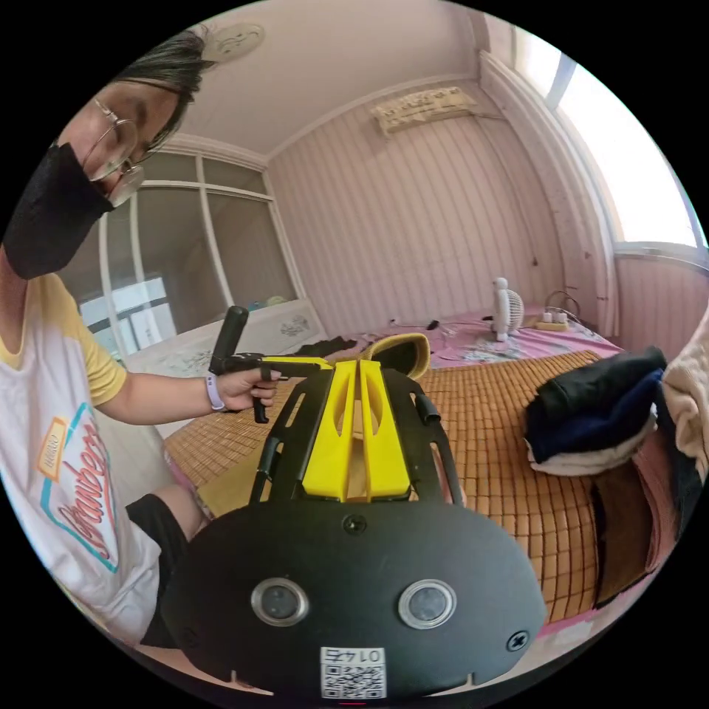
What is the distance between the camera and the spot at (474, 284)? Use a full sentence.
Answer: The spot at (474, 284) lies at roughly 5.0ft from the camera.
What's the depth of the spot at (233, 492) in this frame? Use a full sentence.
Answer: Relative to the camera, the spot at (233, 492) sits at a depth of 1.4ft.
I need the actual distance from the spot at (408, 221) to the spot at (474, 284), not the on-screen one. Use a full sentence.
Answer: The spot at (408, 221) and the spot at (474, 284) are 2.6ft apart.
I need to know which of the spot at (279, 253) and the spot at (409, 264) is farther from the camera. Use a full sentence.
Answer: Checking the spot at (279, 253) against the spot at (409, 264), the farther from the camera turns out to be the spot at (279, 253).
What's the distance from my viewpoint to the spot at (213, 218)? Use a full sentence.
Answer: In this image, the depth of the spot at (213, 218) is roughly 4.3ft.
